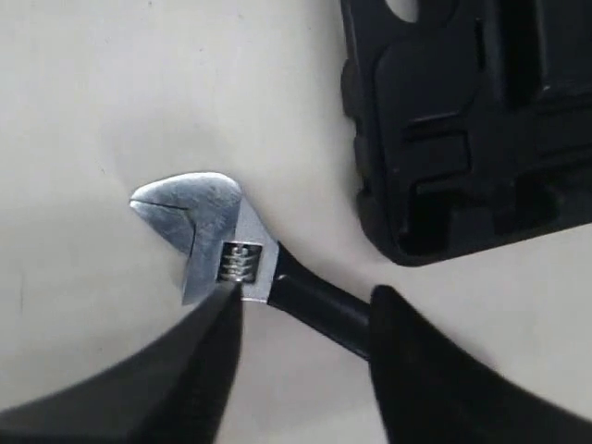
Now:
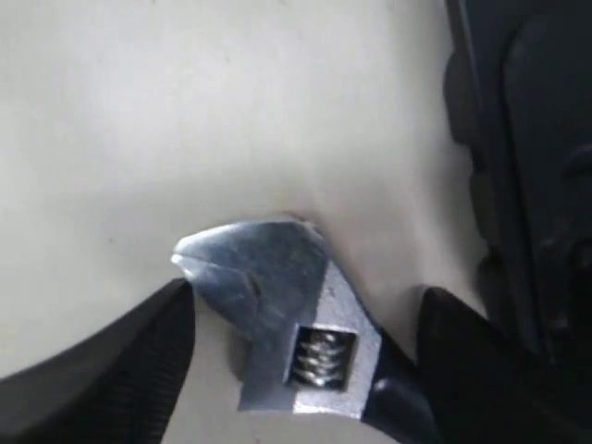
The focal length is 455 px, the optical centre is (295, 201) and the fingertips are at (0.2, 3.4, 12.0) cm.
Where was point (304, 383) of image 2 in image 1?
[228, 281]
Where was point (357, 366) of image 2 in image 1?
[263, 267]
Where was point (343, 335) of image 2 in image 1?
[253, 247]
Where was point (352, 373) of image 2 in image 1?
[260, 272]
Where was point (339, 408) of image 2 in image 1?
[252, 296]
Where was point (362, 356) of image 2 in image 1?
[266, 260]
